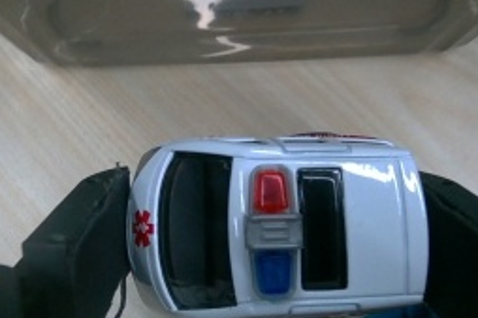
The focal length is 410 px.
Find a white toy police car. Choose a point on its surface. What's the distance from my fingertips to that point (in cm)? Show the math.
Where the fingertips would meet: pixel (259, 191), depth ≈ 11.2 cm
White toy police car: pixel (279, 221), depth ≈ 7.3 cm
Ahead = object depth − fingertip depth = 7.3 − 11.2 = -3.9 cm
Right of the fingertips ≈ 0.1 cm
Down from the fingertips ≈ 0.3 cm
Total distance = √(ahead² + right² + down²) = √((-3.9)² + 0.1² + 0.3²) = 3.9 cm
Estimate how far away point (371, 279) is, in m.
0.07
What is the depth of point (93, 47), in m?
0.17
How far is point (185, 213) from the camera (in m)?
0.08
